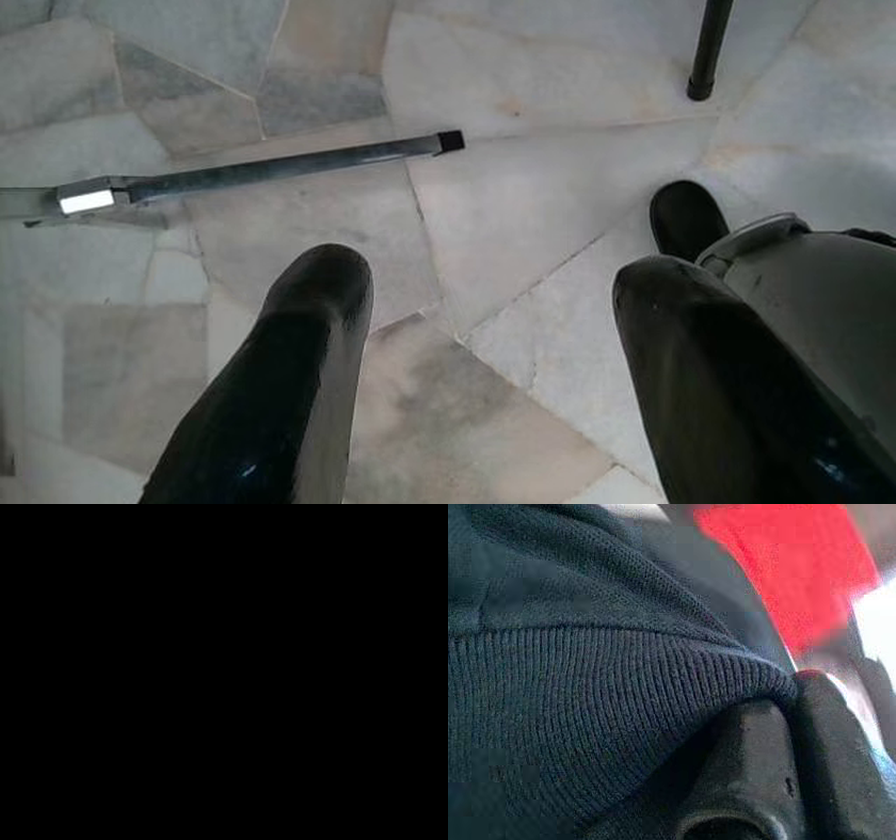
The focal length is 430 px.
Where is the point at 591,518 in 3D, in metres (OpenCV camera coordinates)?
(-0.020, -0.038, 0.108)

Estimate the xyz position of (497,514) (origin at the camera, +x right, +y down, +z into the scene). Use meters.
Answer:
(-0.039, -0.035, 0.099)

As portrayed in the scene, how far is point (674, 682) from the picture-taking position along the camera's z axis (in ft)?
0.25

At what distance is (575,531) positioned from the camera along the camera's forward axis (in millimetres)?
101

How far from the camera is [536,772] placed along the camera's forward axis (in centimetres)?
8.1

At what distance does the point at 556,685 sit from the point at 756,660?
3.7cm

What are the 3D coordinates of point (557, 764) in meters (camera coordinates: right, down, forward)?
(-0.020, 0.017, 0.080)

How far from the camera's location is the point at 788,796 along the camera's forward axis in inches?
2.34

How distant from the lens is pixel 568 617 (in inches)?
3.37

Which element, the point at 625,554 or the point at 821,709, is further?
the point at 625,554

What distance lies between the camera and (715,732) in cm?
7.7

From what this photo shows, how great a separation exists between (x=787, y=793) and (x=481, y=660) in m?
0.06

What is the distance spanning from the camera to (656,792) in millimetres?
83

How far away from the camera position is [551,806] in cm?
8.3

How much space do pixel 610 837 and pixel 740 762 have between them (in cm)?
3.8

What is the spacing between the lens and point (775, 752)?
0.07m

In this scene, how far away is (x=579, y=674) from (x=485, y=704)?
0.66 inches

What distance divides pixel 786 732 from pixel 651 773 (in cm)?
2.7

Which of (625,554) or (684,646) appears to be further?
(625,554)
